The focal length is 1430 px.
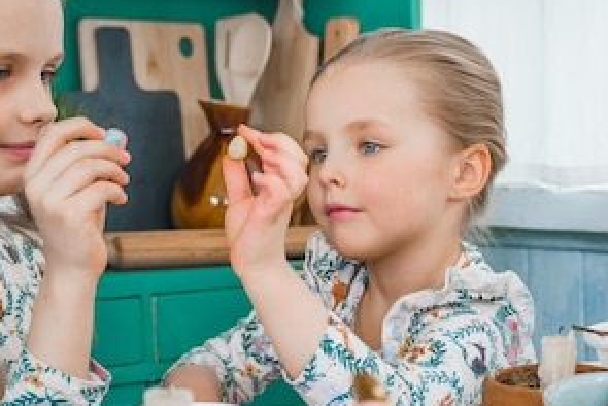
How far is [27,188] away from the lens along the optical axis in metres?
1.45

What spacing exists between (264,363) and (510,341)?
0.33m

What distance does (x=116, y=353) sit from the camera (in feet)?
7.96

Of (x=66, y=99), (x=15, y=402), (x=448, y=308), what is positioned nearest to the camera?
(x=15, y=402)

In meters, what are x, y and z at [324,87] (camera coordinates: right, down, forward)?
(0.02, -0.14, 1.72)

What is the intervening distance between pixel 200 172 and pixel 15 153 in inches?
42.6

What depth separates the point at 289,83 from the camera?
2.88 m

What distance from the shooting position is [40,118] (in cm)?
167

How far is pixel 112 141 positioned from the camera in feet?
4.93

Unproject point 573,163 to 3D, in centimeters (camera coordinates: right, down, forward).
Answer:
(50, -7, 266)

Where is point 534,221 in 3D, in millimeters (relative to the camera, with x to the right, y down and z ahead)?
(461, 37, 2847)

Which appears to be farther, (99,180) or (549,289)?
(549,289)

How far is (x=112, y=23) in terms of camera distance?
2.87 m

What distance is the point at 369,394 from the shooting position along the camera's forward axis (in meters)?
0.70

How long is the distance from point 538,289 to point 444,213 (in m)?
1.23

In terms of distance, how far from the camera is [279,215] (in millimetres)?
1408

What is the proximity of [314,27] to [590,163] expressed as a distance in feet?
2.34

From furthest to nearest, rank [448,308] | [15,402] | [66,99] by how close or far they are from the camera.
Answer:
[66,99], [448,308], [15,402]

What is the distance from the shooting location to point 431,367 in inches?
57.1

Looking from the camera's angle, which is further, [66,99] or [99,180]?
[66,99]

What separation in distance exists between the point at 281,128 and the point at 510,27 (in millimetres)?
497

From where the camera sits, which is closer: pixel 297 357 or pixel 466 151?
pixel 297 357

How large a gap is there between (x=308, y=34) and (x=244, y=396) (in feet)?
4.18
